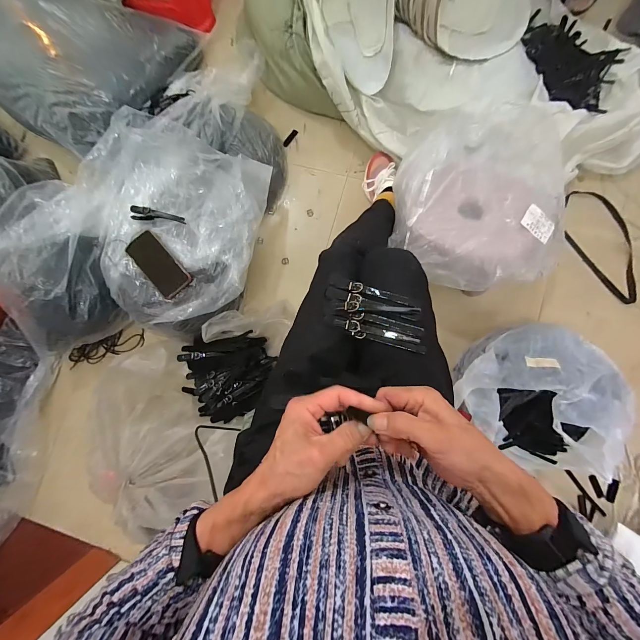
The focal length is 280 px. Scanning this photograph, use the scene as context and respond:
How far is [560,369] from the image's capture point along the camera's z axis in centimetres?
55.0

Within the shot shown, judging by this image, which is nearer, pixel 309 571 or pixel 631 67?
pixel 309 571

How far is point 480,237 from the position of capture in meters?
0.59

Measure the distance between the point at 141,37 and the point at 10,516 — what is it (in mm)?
1397

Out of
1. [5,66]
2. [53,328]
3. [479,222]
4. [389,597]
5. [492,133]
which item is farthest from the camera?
[5,66]

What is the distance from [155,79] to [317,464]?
109.0 centimetres

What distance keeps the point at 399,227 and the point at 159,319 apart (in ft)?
1.94

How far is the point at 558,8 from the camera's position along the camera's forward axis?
0.80m

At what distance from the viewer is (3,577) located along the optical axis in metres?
0.81

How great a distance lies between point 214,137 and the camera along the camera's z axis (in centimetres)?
74.9

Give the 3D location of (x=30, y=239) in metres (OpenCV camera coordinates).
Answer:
(-0.692, -0.193, 0.682)

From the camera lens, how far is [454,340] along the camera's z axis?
2.782 ft

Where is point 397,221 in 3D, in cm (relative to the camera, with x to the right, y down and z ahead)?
(17.6, -22.5, 64.8)

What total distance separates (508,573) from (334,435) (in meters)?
0.13

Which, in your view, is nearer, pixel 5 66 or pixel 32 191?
pixel 32 191

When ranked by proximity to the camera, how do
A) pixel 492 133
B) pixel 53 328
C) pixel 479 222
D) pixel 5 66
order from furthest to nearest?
pixel 5 66 > pixel 53 328 > pixel 492 133 > pixel 479 222

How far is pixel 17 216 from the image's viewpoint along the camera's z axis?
0.73 metres

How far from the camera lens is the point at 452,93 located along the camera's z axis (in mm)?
707

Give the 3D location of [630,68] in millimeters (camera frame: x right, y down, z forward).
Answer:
(759, -615, 696)

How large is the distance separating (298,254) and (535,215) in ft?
1.86

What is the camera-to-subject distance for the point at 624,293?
0.75 meters

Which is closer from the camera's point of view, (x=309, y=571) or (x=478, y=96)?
(x=309, y=571)

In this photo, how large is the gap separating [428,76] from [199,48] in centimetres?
72.2
